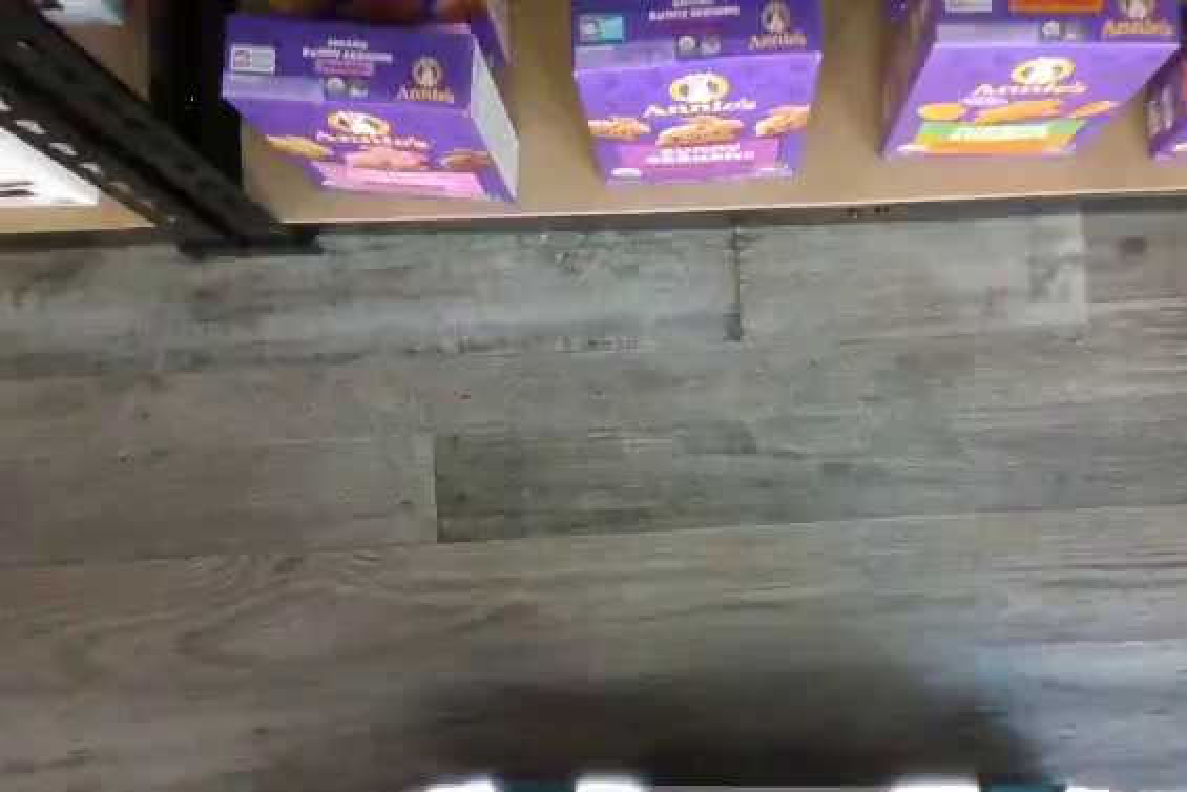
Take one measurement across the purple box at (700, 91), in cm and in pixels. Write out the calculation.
Physical size ≈ 13.7 cm
Opposite edges: (580, 91), (814, 91)
Size in the image = 814 - 580 = 234 px
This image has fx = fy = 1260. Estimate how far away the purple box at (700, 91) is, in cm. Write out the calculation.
Distance from the camera = focal length × physical size / size in the image = 1260 × 13.7 / 234 = 73.8 cm
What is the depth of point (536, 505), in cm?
96.6
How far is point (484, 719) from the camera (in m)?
0.96
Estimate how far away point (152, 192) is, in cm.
82.6
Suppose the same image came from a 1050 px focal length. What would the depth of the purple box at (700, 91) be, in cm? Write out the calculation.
Distance from the camera = focal length × physical size / size in the image = 1050 × 13.7 / 234 = 61.5 cm
